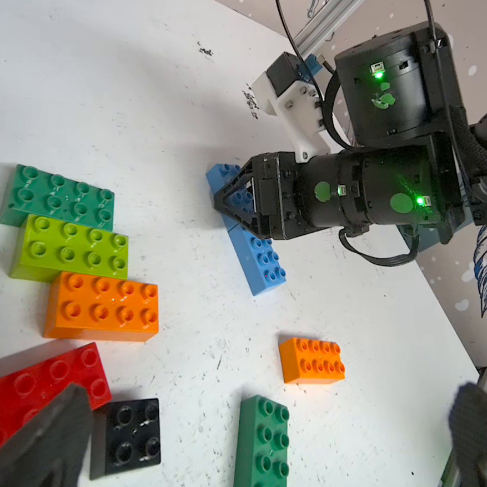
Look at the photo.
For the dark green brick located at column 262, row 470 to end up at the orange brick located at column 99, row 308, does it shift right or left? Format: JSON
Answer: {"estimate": "left"}
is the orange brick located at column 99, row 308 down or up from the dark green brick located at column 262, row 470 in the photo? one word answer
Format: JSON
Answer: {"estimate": "up"}
